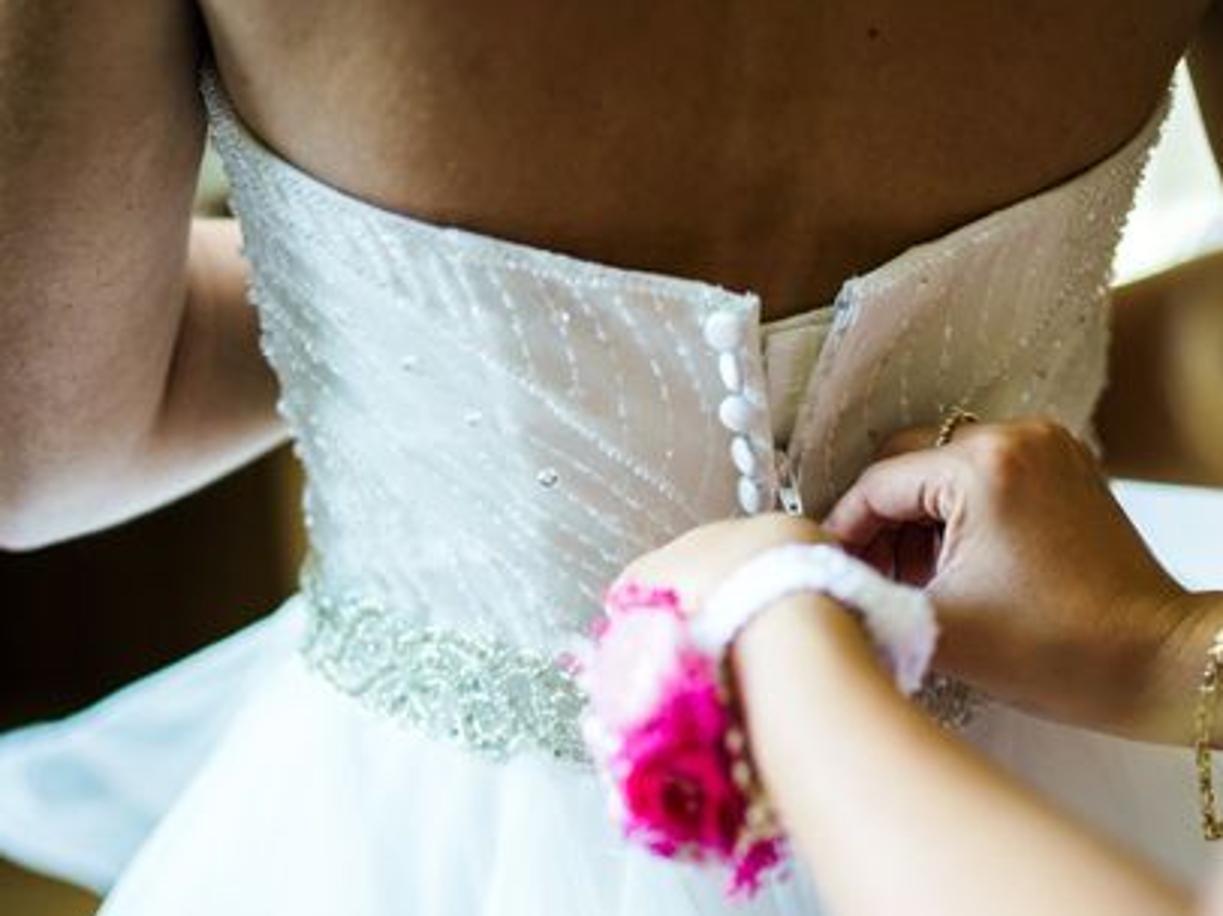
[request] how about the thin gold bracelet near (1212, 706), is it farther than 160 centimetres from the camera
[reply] No.
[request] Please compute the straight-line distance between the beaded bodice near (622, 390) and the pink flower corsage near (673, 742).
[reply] 22.5 centimetres.
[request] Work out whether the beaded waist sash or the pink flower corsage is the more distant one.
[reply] The beaded waist sash.
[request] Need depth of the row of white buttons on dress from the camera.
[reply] 106.4 centimetres.
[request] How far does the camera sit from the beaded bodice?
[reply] 106.2 centimetres.
